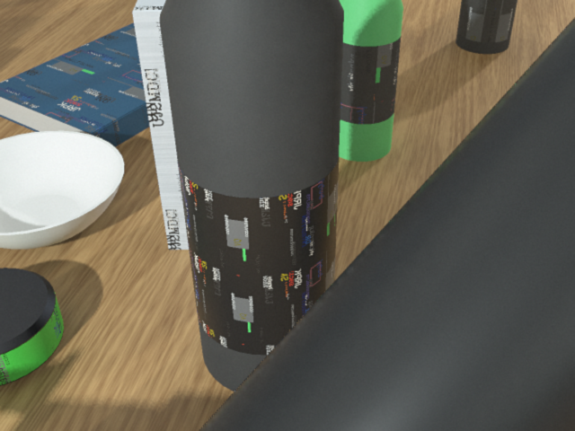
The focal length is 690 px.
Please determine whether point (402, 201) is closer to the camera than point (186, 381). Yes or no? No
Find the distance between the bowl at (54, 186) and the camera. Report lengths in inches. 24.3 in
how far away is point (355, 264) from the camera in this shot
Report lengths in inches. 6.3 in
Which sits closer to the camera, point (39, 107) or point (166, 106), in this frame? Point (166, 106)
